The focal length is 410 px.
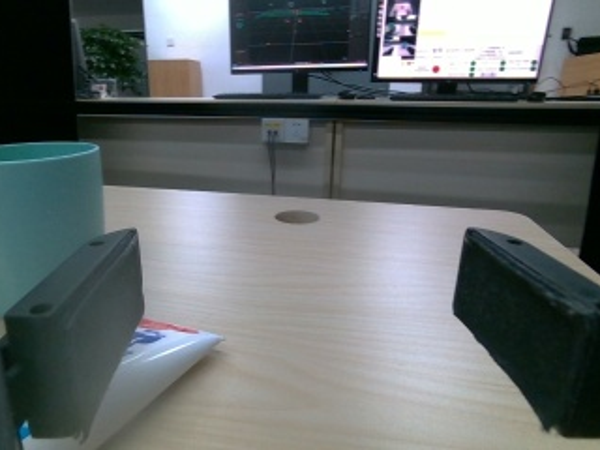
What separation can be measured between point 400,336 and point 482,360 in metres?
0.043

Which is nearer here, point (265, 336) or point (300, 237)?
point (265, 336)

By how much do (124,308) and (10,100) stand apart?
1.292 m

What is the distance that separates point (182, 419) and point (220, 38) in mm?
2180

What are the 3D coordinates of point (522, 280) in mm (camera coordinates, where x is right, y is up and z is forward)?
(41, -10, 78)

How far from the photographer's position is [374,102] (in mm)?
1278

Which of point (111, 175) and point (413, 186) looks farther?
point (111, 175)

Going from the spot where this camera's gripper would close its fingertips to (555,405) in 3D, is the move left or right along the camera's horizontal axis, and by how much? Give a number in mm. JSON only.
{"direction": "right", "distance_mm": 43}

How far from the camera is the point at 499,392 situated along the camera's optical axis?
201 millimetres

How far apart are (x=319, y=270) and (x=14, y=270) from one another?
8.17 inches

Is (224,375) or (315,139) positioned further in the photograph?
(315,139)

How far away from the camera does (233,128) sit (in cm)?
150.2

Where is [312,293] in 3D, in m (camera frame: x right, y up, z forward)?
(0.008, -0.048, 0.288)

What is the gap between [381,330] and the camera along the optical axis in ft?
0.814

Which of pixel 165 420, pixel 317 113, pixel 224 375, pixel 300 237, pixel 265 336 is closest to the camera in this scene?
pixel 165 420

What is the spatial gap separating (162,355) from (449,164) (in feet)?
4.453

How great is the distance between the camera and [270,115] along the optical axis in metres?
1.398

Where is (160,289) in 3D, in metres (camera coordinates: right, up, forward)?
(-0.100, -0.046, 0.285)

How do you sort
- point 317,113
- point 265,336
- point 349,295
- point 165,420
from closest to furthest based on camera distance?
point 165,420 < point 265,336 < point 349,295 < point 317,113

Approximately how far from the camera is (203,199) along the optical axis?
0.519 metres

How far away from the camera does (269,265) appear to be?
0.331 m

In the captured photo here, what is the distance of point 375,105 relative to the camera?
1.274m

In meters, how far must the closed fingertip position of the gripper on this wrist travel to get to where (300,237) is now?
0.285

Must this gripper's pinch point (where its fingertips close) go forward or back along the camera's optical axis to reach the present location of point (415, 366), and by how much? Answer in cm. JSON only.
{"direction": "forward", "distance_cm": 10.4}

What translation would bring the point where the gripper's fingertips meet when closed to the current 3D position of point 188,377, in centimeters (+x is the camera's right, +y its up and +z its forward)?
(-5.5, -7.0, 8.7)

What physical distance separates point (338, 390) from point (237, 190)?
1.416 m

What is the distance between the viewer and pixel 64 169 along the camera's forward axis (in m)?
0.214
